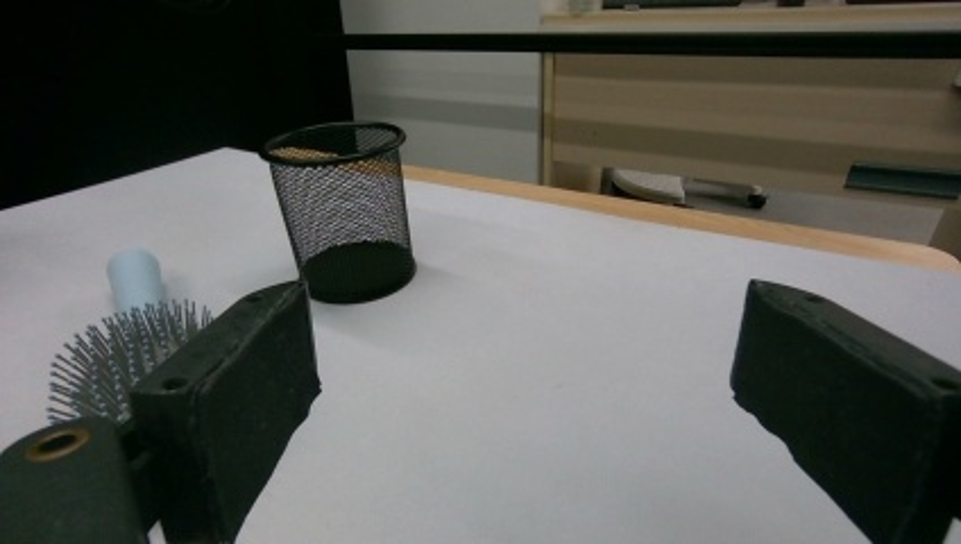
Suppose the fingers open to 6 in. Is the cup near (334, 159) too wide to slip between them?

no

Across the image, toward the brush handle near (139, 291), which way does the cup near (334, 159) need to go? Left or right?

left

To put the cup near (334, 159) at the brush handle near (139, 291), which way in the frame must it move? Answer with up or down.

down

